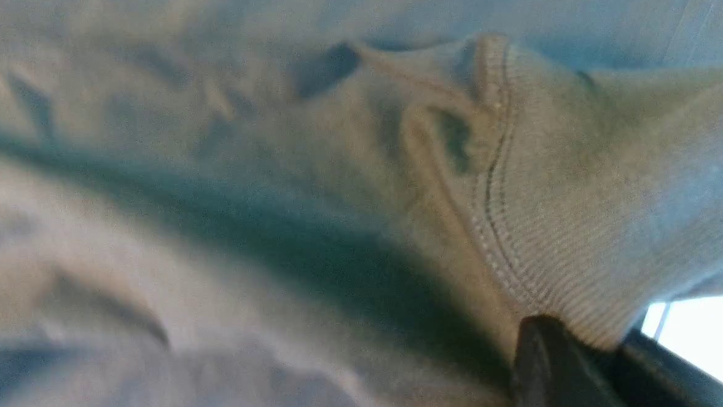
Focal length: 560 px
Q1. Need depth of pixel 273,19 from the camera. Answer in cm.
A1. 15.6

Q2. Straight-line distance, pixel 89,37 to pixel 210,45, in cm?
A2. 3.3

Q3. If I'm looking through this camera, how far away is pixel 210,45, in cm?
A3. 15.6

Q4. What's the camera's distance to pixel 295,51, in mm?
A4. 156

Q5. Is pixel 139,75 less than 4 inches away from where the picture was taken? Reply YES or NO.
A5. NO

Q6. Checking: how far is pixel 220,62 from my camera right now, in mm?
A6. 156

